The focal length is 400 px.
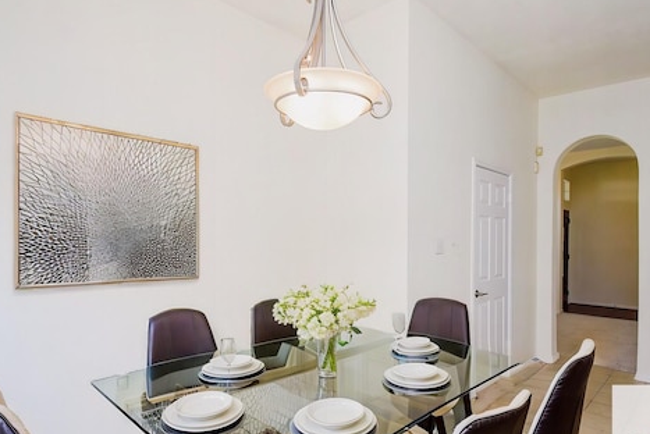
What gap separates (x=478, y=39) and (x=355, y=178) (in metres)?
1.58

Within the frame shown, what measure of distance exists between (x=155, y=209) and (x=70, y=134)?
57 centimetres

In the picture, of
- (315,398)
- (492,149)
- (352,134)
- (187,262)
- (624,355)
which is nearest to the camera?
(315,398)

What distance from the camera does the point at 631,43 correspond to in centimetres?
342

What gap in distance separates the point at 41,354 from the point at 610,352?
5.62m

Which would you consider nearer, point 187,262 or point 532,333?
point 187,262

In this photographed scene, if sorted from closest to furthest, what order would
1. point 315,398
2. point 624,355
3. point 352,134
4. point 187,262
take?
point 315,398 < point 187,262 < point 352,134 < point 624,355

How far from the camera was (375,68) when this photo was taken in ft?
10.1

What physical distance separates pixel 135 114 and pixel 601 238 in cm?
838

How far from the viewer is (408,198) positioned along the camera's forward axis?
2815 millimetres

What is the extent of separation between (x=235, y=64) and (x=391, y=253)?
1.74m

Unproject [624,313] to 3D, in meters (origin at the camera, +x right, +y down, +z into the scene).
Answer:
(5.33, 1.73, 7.02)

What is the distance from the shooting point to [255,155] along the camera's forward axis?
3.00 m

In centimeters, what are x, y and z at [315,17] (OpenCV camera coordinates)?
(-4, -85, 181)

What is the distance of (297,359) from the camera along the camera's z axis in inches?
77.4

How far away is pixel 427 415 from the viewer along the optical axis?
4.38ft

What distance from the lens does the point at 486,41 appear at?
11.4 ft

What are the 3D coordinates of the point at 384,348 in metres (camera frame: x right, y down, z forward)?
(0.33, 0.72, 2.15)

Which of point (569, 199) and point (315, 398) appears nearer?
point (315, 398)

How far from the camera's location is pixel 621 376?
3901 millimetres

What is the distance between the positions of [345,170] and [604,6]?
2.12m

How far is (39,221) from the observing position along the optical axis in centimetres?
202

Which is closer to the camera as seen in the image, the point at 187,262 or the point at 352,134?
the point at 187,262
